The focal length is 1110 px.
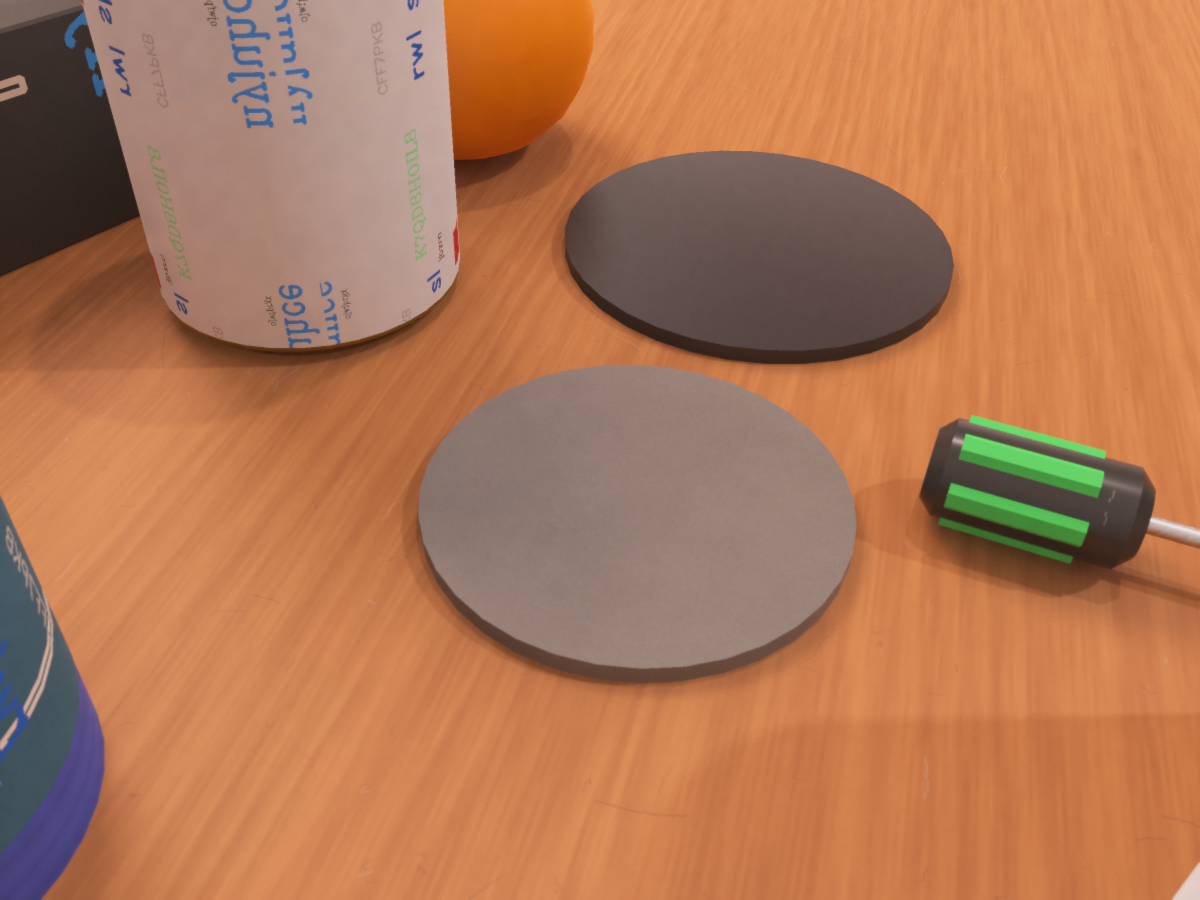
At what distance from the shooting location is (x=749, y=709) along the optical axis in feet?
0.620

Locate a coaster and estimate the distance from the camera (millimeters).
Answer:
[758, 257], 293 millimeters

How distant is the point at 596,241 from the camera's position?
0.297 meters

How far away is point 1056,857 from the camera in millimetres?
170

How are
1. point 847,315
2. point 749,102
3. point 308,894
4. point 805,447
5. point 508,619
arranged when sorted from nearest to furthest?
point 308,894 < point 508,619 < point 805,447 < point 847,315 < point 749,102

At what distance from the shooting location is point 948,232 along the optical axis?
313 mm

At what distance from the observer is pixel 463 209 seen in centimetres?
31.6

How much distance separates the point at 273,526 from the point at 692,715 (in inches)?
3.57

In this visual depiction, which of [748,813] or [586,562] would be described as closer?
[748,813]

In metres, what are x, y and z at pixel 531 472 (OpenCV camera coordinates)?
(-0.014, 0.005, 0.227)

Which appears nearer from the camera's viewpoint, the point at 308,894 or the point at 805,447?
the point at 308,894

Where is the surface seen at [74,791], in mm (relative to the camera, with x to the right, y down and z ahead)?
(-78, 50, 165)

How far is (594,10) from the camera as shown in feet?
1.438

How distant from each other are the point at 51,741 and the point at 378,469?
0.090 meters

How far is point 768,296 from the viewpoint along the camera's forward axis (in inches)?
10.97

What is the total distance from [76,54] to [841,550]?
219 mm

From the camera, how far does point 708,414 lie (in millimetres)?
243

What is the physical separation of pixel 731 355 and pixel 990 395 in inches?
2.37
